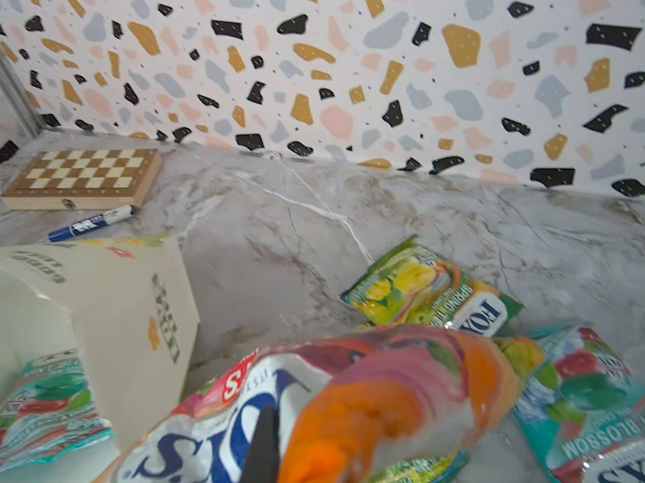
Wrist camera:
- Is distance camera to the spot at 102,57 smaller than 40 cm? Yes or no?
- No
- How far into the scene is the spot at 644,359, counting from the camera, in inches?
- 16.6 in
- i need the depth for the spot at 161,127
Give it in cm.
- 70.7 cm
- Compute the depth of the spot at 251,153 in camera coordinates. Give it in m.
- 0.682 m
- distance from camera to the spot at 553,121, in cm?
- 54.7 cm
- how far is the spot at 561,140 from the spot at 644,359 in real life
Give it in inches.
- 11.1 in
